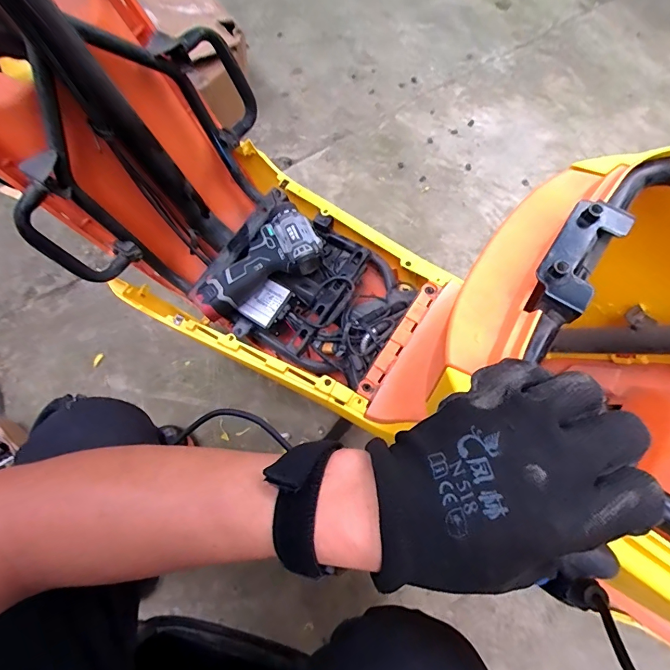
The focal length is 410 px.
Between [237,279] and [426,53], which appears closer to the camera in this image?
[237,279]

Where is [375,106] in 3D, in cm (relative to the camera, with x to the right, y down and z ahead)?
(11.3, -63.2, 113.3)

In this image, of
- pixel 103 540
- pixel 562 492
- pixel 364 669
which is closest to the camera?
pixel 562 492

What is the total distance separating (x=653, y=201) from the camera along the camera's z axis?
1.342 ft

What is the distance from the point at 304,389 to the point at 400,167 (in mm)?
721

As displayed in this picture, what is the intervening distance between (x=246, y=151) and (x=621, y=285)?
0.568 m

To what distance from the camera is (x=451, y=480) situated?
7.30 inches

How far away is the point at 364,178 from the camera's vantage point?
103.4 centimetres

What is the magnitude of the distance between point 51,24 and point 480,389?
1.734 feet

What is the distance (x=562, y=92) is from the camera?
115.0 cm

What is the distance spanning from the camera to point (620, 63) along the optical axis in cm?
122.5

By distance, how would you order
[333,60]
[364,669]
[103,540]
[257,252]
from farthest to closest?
[333,60] > [257,252] > [364,669] > [103,540]

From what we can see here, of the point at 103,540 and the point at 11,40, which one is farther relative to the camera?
the point at 11,40

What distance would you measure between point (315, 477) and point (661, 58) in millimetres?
1697

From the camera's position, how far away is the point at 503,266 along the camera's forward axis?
0.934ft

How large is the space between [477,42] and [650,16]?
2.111ft

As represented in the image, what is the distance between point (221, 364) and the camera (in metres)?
0.823

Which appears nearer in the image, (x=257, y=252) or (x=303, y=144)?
(x=257, y=252)

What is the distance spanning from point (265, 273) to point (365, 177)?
55.0 cm

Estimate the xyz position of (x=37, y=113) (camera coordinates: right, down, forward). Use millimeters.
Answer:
(-334, -249, 461)

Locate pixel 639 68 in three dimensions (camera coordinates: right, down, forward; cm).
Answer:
(90.3, -79.0, 121.5)

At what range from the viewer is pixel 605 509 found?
0.546ft

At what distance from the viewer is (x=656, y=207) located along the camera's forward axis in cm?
41.2
